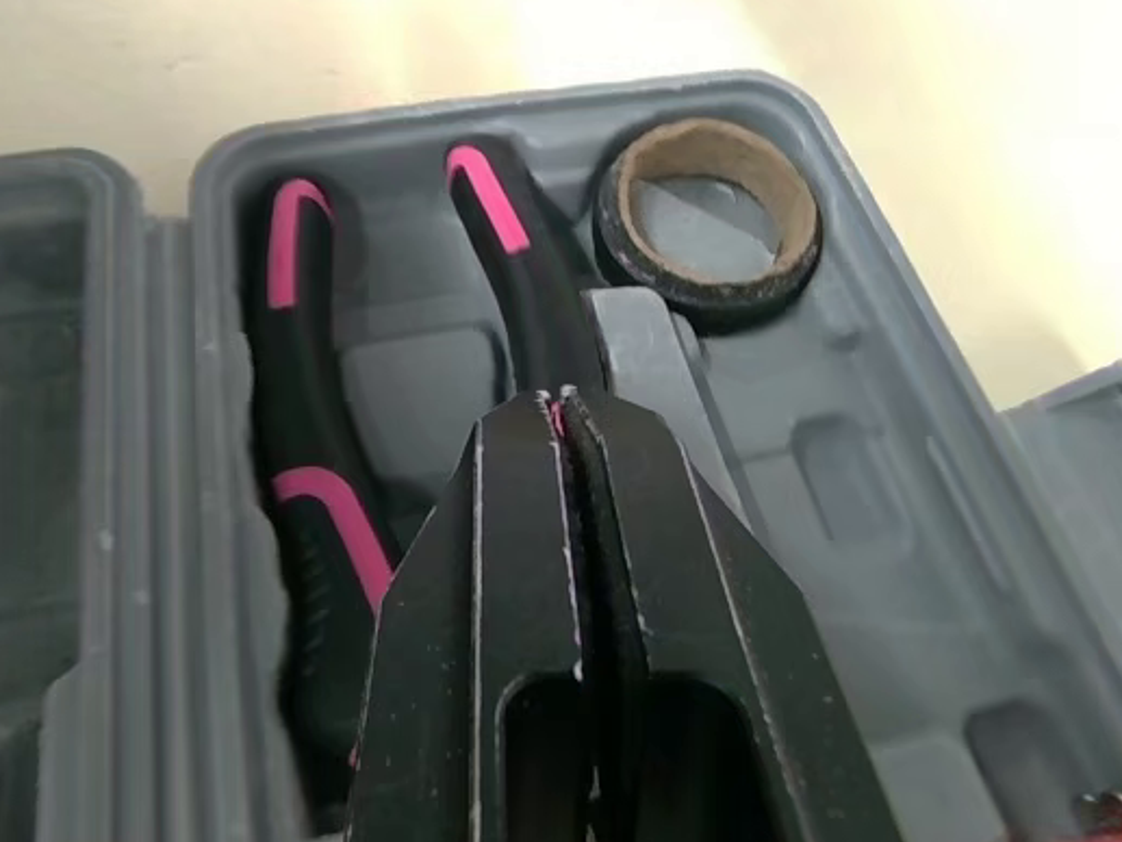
Query: If a pan meant to centre the tool case located at (x=31, y=595) went the right way but far too far, which edge of the view would the tool case located at (x=31, y=595) drift toward, right or left? Answer in JSON.
Result: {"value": "right"}
Query: If x were measured leftward from the right edge, which of the tool case located at (x=31, y=595) and the image centre would have the higher x, the centre or the object? Answer in JSON.
Result: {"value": "the object"}
